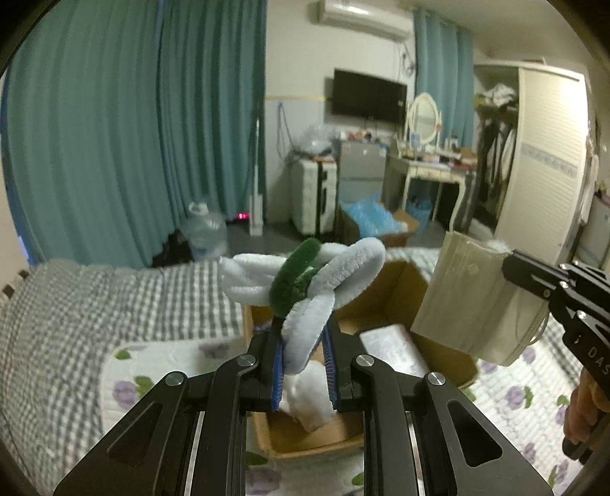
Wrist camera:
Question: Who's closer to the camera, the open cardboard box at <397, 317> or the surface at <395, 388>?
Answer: The surface at <395, 388> is closest.

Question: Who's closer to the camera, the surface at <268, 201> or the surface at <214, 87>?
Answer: The surface at <214, 87> is closest.

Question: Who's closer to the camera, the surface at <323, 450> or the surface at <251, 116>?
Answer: The surface at <323, 450> is closest.

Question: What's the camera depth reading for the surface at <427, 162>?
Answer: Around 5.8 ft.

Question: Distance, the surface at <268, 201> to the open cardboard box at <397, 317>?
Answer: My estimate is 6.3 ft.

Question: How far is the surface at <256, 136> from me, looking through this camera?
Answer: Approximately 6.0 ft.

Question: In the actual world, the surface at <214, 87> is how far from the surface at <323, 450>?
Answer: Approximately 7.2 ft.

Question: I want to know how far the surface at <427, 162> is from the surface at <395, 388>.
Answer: The distance is about 7.3 ft.

